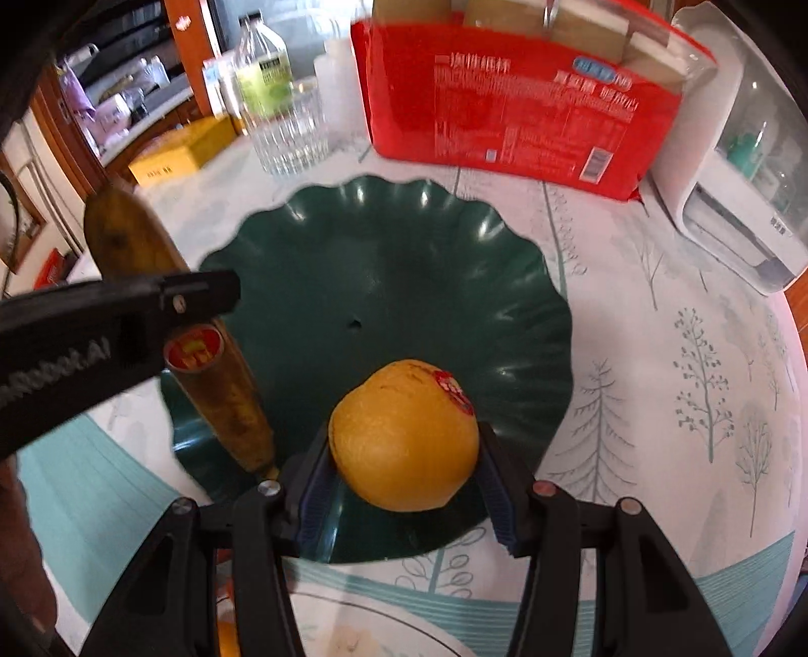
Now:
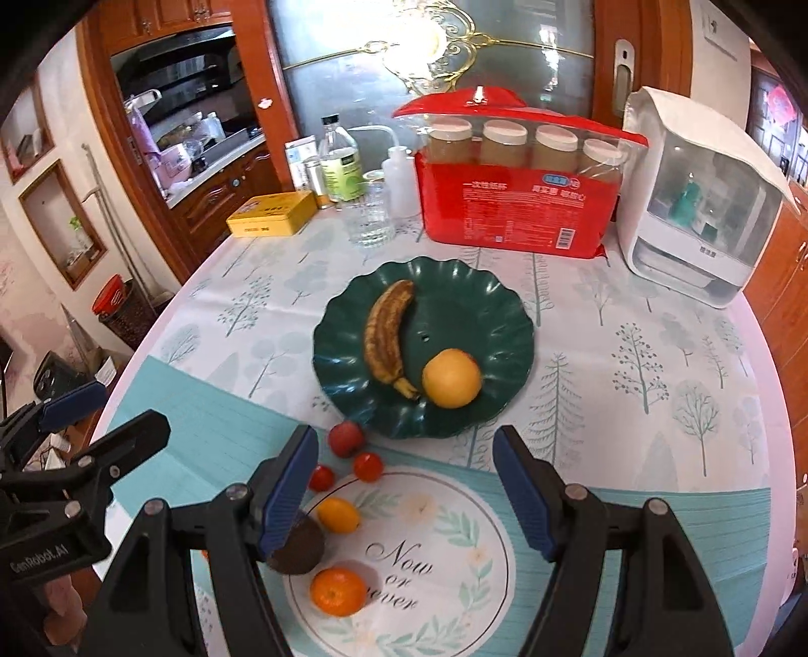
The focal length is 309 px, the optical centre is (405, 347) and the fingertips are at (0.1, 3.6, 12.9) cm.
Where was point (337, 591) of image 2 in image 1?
out of view
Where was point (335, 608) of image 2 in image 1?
out of view
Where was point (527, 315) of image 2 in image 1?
[552, 284]
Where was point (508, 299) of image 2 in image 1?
[520, 252]
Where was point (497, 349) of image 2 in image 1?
[505, 355]
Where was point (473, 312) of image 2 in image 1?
[457, 274]
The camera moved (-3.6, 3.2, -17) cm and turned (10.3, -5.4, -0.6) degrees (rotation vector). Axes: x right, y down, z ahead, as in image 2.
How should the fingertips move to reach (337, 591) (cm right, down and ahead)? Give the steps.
Same point in image 1: out of view, so can't triangulate
Depth: about 17.7 cm
Right of the camera: about -5.2 cm
Down from the camera: about 18.5 cm
From the fingertips = (right, down, depth) - fingertips = (-5.2, 18.5, 17.7) - (0.1, 3.6, 12.9) = (-5.3, 14.9, 4.8) cm
Between the fingers? no
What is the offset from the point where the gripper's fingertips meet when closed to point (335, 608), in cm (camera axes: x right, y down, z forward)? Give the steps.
Same point in image 1: out of view, so can't triangulate
Depth: about 17.0 cm
Right of the camera: about -5.4 cm
Down from the camera: about 20.1 cm
From the fingertips = (right, down, depth) - fingertips = (-5.4, 20.1, 17.0) - (0.1, 3.6, 12.9) = (-5.5, 16.5, 4.1) cm
Between the fingers? no
